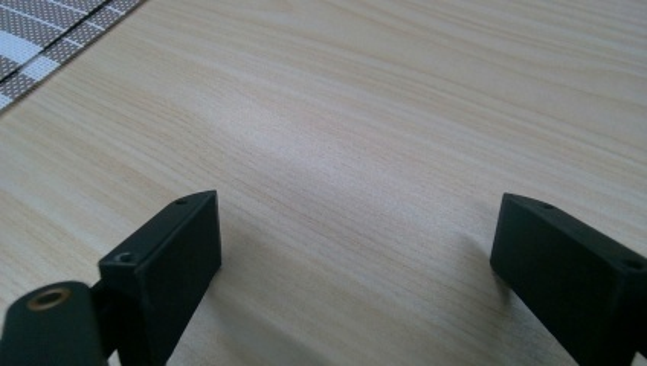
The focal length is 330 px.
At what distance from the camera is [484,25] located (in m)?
0.154

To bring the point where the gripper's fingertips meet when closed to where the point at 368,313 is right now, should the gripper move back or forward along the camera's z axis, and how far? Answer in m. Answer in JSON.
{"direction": "back", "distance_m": 0.019}

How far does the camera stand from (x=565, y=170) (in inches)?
4.58

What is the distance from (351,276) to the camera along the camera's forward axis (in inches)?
3.88

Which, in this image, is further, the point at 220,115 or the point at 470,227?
the point at 220,115

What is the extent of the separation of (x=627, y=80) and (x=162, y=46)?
0.200m

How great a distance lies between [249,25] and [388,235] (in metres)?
0.117

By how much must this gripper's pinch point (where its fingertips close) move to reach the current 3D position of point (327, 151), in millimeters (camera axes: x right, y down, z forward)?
(-7, -18, 8)

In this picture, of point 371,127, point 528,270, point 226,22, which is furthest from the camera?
point 226,22

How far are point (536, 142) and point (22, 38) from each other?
217 mm

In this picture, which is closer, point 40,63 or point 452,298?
point 452,298

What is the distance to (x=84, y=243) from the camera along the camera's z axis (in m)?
0.103

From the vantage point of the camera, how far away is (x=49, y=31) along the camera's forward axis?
0.483ft

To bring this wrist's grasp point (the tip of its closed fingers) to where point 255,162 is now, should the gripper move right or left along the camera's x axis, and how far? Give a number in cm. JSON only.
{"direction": "left", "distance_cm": 3.3}

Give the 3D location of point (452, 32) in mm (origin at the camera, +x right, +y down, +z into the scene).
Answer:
(60, -69, 152)

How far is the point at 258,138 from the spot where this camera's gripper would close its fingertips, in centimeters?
4.1

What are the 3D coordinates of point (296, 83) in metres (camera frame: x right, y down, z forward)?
(-0.011, -0.041, 0.136)

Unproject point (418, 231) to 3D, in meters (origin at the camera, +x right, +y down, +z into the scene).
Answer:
(0.031, 0.015, 0.106)

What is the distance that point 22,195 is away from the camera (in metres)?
0.111

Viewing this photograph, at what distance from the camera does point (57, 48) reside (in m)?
0.144

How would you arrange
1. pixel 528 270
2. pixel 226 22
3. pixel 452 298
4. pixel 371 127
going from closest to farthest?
pixel 528 270 < pixel 452 298 < pixel 371 127 < pixel 226 22

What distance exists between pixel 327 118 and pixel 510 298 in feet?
0.278

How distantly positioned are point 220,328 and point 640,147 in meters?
0.157

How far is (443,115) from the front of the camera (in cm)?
12.8

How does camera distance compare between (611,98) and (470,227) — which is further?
(611,98)

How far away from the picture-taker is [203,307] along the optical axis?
9.5 cm

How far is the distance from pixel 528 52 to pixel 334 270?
0.130m
